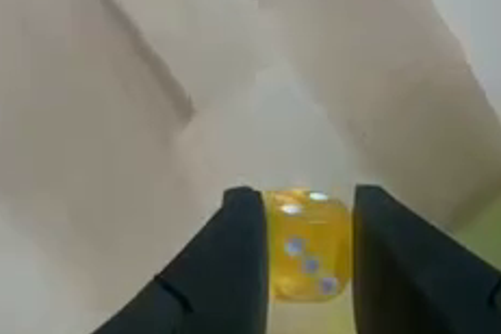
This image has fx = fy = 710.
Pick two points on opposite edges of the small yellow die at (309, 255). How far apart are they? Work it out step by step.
Physical size: about 1.8 cm
Edge pixels: (309, 191), (309, 302)
Apparent size = 302 - 191 = 111 px
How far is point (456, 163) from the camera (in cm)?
20.9
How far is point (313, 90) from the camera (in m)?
0.200
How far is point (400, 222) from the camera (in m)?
0.092
